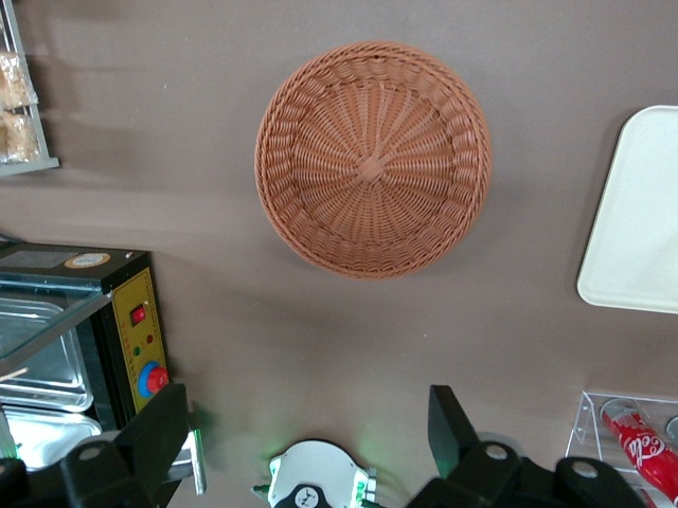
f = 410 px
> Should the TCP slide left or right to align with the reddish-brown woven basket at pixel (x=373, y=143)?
right
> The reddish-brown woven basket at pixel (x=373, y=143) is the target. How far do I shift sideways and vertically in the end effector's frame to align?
right 5.6 cm, up 14.0 cm
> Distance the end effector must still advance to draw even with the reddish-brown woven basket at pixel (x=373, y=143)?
40.8 cm
